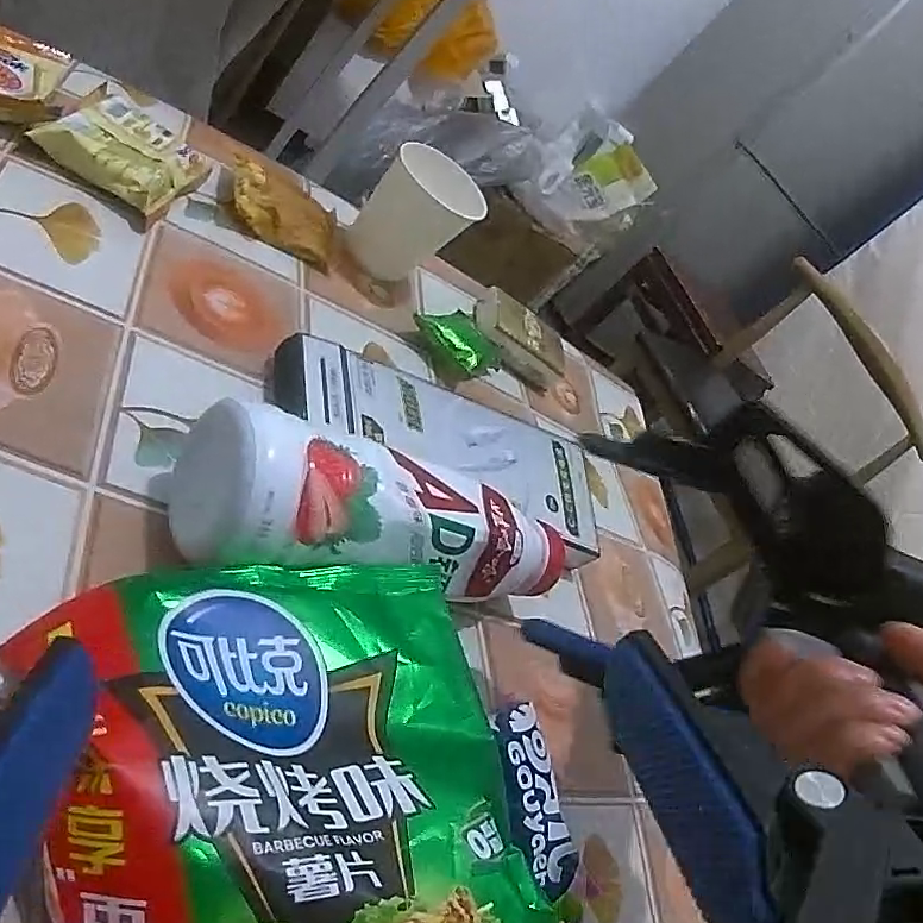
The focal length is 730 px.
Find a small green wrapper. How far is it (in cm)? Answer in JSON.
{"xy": [458, 340], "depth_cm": 48.0}
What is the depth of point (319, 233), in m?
0.472
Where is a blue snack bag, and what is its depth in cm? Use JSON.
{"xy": [529, 816], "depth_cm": 24.5}
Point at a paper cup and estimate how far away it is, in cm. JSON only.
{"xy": [422, 221], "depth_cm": 46.2}
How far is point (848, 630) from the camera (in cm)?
21.5
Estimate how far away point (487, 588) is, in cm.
32.3
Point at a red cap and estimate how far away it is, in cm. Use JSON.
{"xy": [554, 559], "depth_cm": 35.8}
